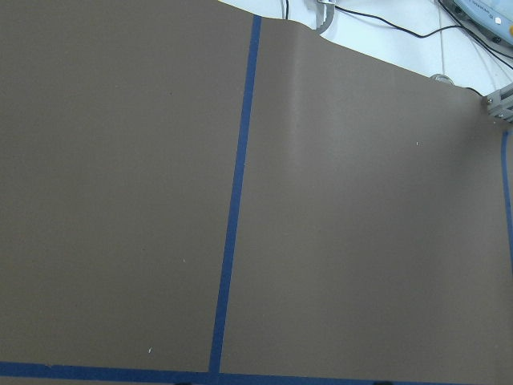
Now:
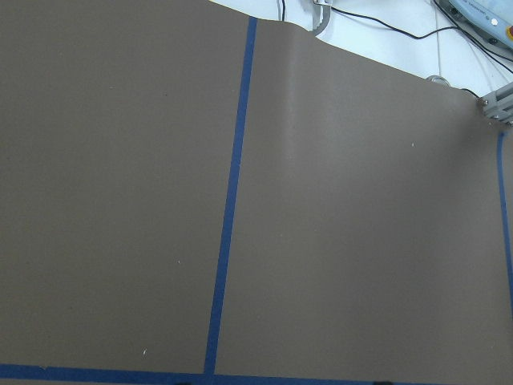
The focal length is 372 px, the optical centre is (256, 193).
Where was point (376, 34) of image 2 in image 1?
[380, 32]
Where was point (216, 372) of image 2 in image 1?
[221, 371]
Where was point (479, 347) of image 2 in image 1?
[484, 347]
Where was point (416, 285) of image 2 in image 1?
[420, 284]
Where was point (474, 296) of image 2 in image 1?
[479, 295]
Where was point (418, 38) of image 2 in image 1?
[421, 36]
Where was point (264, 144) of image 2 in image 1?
[268, 143]
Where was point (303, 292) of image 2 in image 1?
[308, 291]
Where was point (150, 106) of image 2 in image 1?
[155, 105]
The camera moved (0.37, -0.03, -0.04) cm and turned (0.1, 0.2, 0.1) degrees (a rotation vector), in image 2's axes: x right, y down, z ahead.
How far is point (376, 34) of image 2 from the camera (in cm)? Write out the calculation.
In image 1: (380, 32)
Lens distortion: small
With the camera's turn undone = (380, 32) rotated by (-0.1, -0.2, -0.1) degrees = (378, 33)
Disparity in x = 378 - 376 = 2 px, too small to triangulate
Depth ≈ 67.9 cm
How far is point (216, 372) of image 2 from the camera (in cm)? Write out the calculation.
In image 1: (221, 371)
Lens distortion: small
With the camera's turn undone = (221, 371) rotated by (-0.1, -0.2, -0.1) degrees = (220, 372)
Disparity in x = 220 - 216 = 4 px, too small to triangulate
Depth ≈ 34.0 cm
